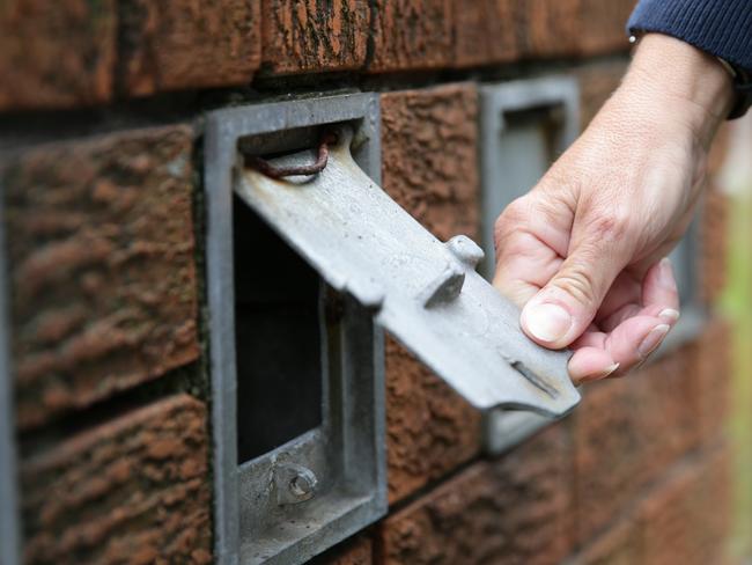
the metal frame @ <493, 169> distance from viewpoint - 861 millimeters
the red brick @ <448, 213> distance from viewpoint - 817 millimeters
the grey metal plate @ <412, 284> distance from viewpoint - 642 millimeters
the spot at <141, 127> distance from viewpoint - 617 millimeters
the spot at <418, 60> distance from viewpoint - 779 millimeters
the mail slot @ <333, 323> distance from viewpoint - 728 millimeters
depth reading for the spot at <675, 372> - 1153 millimeters
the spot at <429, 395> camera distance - 805 millimeters
